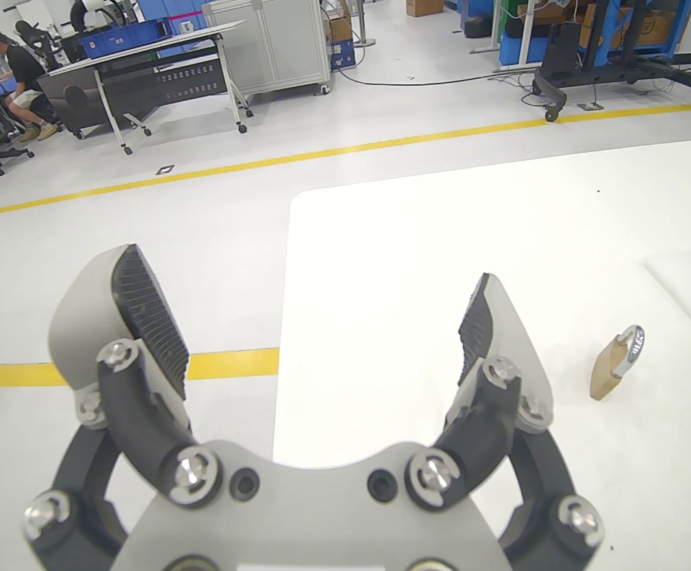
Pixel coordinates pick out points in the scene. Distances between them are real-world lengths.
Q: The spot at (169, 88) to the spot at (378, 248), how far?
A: The distance from the spot at (169, 88) to the spot at (378, 248) is 9.9 feet.
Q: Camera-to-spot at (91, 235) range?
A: In this image, the depth of the spot at (91, 235) is roughly 6.0 feet.
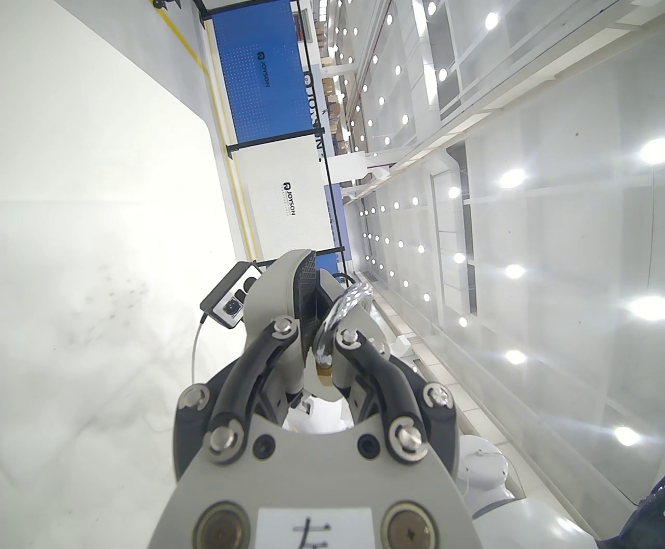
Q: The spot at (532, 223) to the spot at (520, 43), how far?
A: The distance from the spot at (532, 223) to the spot at (520, 43) is 13.7 feet.
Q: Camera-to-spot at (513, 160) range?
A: In this image, the depth of the spot at (513, 160) is roughly 20.7 feet.
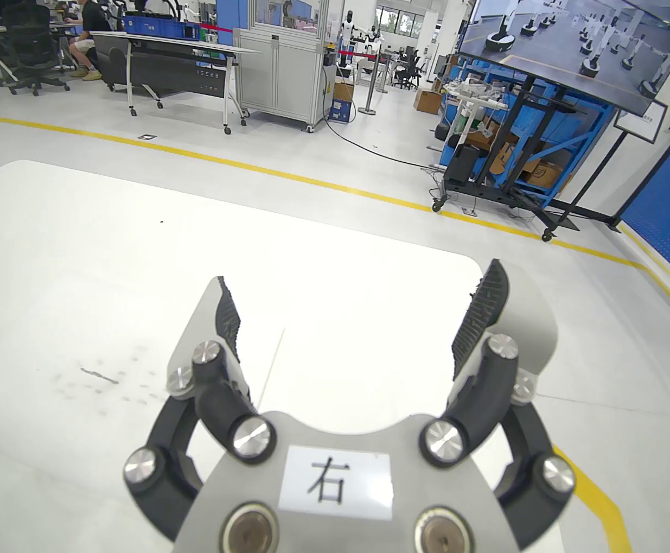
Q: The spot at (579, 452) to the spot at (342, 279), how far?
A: The distance from the spot at (579, 452) to the spot at (342, 279) is 4.2 feet.
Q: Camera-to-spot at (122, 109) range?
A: In this image, the depth of the spot at (122, 109) is roughly 8.6 feet.
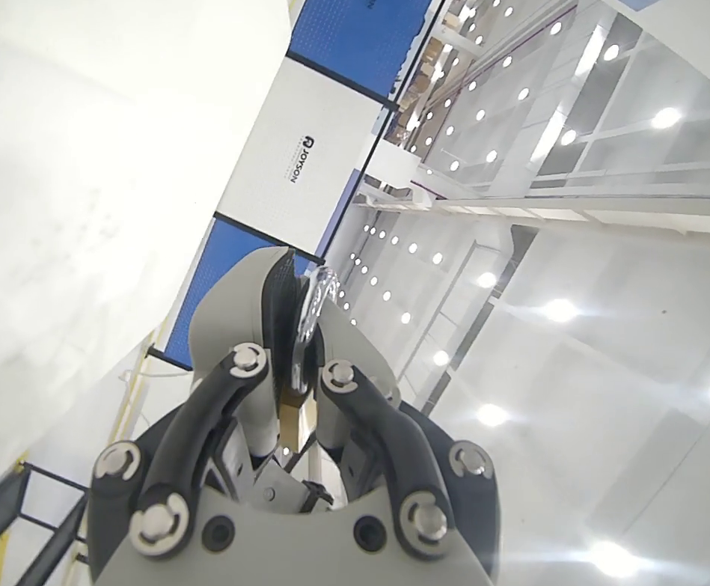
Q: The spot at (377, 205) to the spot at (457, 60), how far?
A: The distance from the spot at (377, 205) to the spot at (457, 60) is 16.7 feet.
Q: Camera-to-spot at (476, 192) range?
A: In this image, the depth of the spot at (476, 192) is roughly 34.5 feet.
